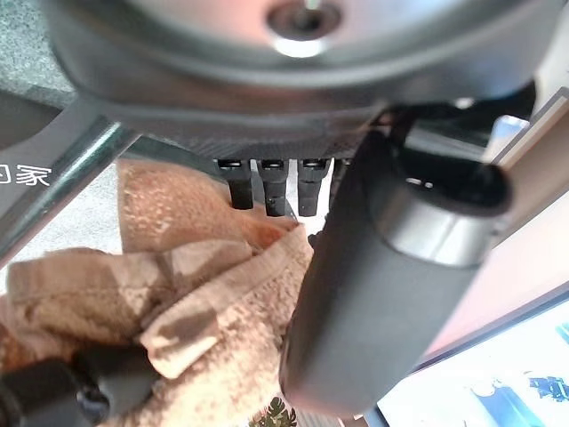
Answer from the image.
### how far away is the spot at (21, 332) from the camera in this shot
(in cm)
9.8 centimetres, roughly.

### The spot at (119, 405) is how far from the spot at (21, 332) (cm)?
approx 4.5 centimetres

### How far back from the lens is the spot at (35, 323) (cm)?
Close to 10.1 centimetres.

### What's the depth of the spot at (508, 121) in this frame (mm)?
Roughly 51 millimetres from the viewpoint.

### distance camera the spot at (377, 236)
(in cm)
Roughly 5.2 centimetres.

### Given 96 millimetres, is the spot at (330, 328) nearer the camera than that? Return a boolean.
true

